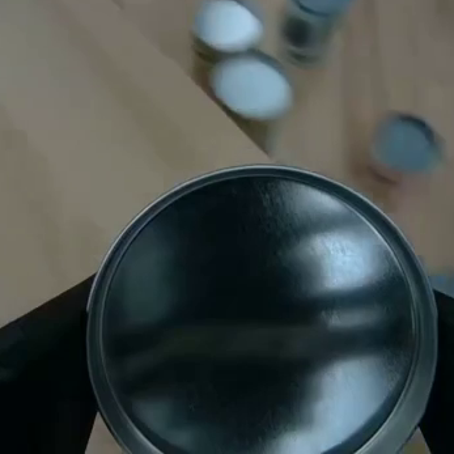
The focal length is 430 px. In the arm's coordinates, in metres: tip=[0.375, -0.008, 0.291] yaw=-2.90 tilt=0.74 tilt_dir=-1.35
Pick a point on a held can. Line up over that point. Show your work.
Held can: pixel (262, 317)
Going straight down, the gripper lands at: (258, 296)
Offset right in the image ~ -0.002 m
Offset up in the image ~ -0.010 m
Image right, in the arm's axes = (cos(yaw), sin(yaw)) = (cos(-2.90), sin(-2.90)) = (-0.971, -0.239)
Image up, in the arm's axes = (-sin(yaw), cos(yaw)) = (0.239, -0.971)
Move = offset right * image right + offset up * image up = -0.002 * (-0.971, -0.239) + (-0.010) * (0.239, -0.971) = (0.000, 0.010) m
New position = tip + move = (0.375, -0.008) + (0.000, 0.010) = (0.375, 0.002) m
Length of the move = sqrt(0.000**2 + 0.010**2) = 0.010 m
Lined up to begin with (within 0.02 m)? 0.010 < 0.02, so yes
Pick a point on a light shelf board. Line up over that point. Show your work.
Light shelf board: pixel (46, 140)
Going straight down, the gripper lands at: (258, 296)
Offset right in the image ~ -0.123 m
Offset up in the image ~ 0.134 m
Image right, in the arm's axes = (cos(yaw), sin(yaw)) = (cos(-2.90), sin(-2.90)) = (-0.971, -0.239)
Image up, in the arm's axes = (-sin(yaw), cos(yaw)) = (0.239, -0.971)
Move = offset right * image right + offset up * image up = -0.123 * (-0.971, -0.239) + 0.134 * (0.239, -0.971) = (0.151, -0.101) m
New position = tip + move = (0.375, -0.008) + (0.151, -0.101) = (0.526, -0.109) m
Length of the move = sqrt(0.151**2 + (-0.101)**2) = 0.182 m
Lined up to begin with (within 0.02 m)? 0.182 >= 0.02, so no
